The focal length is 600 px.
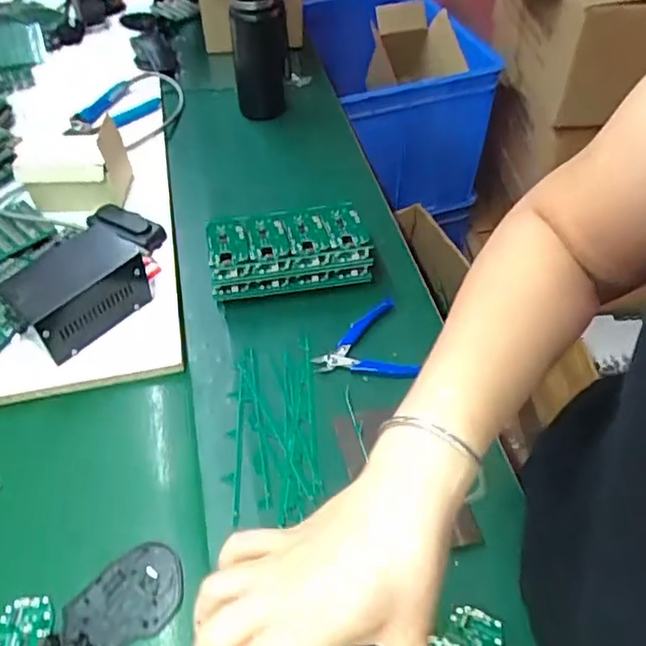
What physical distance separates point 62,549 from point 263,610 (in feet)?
1.957

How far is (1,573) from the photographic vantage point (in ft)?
2.372

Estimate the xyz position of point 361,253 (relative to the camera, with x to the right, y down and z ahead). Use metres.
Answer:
(0.044, -0.080, 0.690)

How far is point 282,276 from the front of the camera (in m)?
0.685

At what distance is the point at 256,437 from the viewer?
23.24 inches

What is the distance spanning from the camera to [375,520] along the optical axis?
28.9 centimetres

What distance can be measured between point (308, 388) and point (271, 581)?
35.2 centimetres

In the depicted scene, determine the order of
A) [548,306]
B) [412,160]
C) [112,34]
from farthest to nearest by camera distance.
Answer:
[412,160], [112,34], [548,306]

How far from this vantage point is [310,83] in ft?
3.303

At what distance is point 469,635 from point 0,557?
566 mm

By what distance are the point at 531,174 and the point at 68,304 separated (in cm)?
123.2

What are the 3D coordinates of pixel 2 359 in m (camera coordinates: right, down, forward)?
(-0.349, 0.040, 0.647)

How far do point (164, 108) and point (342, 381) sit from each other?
1.892 ft

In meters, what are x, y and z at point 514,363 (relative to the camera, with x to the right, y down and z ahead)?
(0.102, 0.022, 0.323)

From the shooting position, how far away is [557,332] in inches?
12.99

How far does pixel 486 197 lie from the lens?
153.0 centimetres

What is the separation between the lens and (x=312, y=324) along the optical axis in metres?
0.692

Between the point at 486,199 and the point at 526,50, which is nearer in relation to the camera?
the point at 526,50

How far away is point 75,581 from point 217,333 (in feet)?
1.256

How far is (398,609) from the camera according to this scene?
0.270m

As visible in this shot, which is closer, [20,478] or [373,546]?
[373,546]

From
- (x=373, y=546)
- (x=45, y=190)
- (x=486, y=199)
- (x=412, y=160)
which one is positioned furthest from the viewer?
(x=486, y=199)

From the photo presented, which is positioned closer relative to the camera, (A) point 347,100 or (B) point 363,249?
(B) point 363,249
